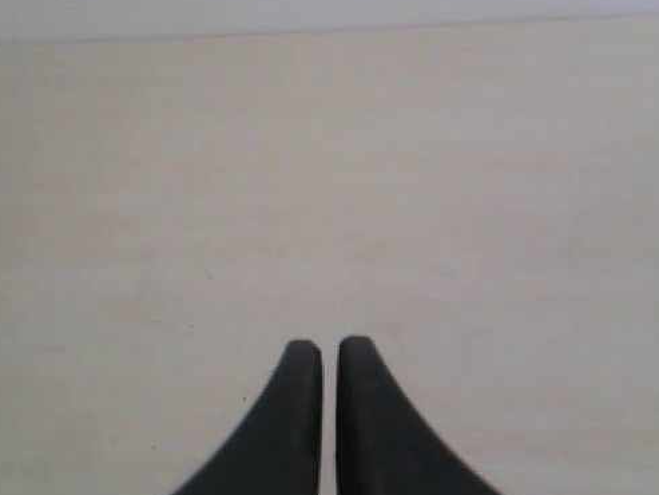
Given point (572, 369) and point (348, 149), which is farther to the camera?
point (348, 149)

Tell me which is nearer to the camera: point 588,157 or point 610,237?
point 610,237

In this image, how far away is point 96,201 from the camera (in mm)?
453

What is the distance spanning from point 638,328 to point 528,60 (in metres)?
0.303

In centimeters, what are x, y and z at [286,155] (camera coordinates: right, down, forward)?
(-3.1, -6.7, 47.9)

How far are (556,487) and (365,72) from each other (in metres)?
0.390

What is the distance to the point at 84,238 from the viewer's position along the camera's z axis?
0.423 meters

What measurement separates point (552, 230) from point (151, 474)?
260 millimetres

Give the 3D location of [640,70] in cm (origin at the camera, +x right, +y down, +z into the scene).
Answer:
(25.7, -14.6, 53.9)

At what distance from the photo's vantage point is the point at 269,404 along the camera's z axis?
0.303 ft

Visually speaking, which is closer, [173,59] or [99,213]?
[99,213]

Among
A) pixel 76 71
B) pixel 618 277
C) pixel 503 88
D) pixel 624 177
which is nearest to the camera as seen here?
pixel 618 277

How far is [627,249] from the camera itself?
1.252ft

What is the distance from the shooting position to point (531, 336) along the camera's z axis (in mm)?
340

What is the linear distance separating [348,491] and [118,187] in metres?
0.405

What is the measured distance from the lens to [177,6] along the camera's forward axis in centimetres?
64.2

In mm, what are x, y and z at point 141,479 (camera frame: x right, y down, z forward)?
(-82, 101, 296)

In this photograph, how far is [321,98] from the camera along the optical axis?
54.1 cm

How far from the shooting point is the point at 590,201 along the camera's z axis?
417 millimetres

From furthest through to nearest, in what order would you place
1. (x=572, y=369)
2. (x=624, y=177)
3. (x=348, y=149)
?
(x=348, y=149) > (x=624, y=177) > (x=572, y=369)

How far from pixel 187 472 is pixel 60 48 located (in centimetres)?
51.1

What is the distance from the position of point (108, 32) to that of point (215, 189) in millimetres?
314

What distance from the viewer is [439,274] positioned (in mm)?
377
